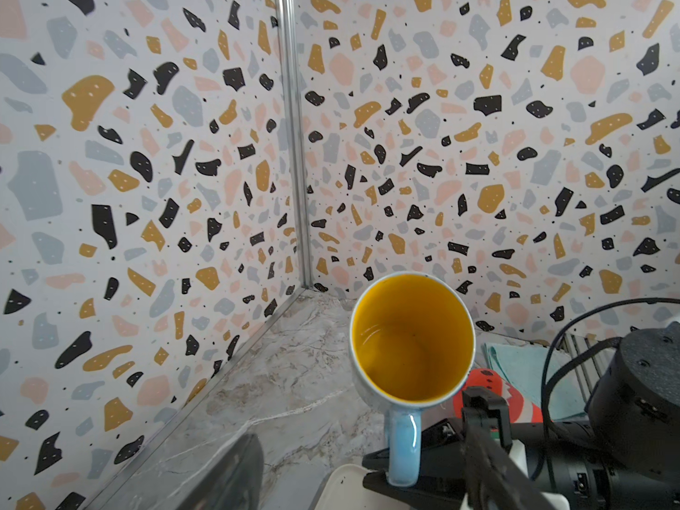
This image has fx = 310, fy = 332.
Relative to the camera, point (651, 237) sits at a depth of 60.8 cm.
From where the picture was taken, point (115, 220) is about 47.1 cm away.
A string stretched from point (36, 198) to point (214, 440) would measure 40.9 cm.
When point (214, 440) and point (36, 198) are compared by distance to the camera, the closer is point (36, 198).
